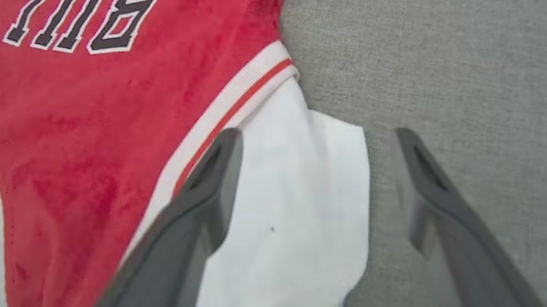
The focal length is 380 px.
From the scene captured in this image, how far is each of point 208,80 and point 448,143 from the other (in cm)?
11.9

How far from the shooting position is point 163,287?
70mm

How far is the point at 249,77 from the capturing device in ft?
0.57

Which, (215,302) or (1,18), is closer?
(215,302)

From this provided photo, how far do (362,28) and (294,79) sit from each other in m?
0.05

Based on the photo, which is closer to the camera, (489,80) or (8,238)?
(489,80)

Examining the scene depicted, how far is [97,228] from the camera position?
18.7cm

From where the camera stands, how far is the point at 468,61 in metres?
0.17

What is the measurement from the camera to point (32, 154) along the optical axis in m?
0.20

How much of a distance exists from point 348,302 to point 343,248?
0.077ft

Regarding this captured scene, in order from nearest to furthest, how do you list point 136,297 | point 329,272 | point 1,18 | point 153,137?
point 136,297, point 329,272, point 153,137, point 1,18

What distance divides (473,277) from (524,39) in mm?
158

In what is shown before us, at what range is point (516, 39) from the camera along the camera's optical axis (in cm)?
17.2

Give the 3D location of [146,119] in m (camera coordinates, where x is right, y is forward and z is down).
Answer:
(-0.062, 0.193, -0.017)

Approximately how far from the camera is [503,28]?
0.572 ft

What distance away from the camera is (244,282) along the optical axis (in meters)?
0.17

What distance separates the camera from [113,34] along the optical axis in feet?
0.68

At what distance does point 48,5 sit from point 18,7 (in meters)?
0.02

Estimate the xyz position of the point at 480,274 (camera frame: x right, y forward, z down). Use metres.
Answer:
(0.038, 0.067, 0.022)

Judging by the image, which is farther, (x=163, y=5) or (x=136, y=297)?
(x=163, y=5)

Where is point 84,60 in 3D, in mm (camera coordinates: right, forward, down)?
(-100, 206, -50)

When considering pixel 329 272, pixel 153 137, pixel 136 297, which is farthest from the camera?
pixel 153 137

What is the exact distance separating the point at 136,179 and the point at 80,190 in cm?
2.8
